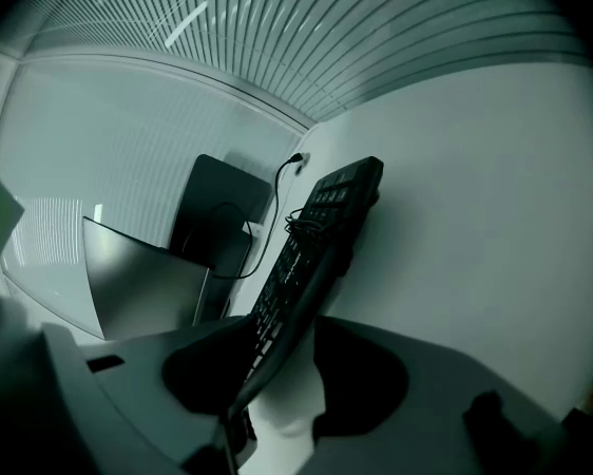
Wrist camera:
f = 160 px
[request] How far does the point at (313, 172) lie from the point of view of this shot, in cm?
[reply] The depth is 31.2 centimetres.
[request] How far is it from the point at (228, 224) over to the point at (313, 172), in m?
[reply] Roughly 0.293 metres.
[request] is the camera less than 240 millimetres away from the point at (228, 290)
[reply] no
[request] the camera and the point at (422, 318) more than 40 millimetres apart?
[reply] yes
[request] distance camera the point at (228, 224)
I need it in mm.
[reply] It's about 453 millimetres away.
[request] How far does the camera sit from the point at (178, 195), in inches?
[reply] Maybe 16.9 inches.
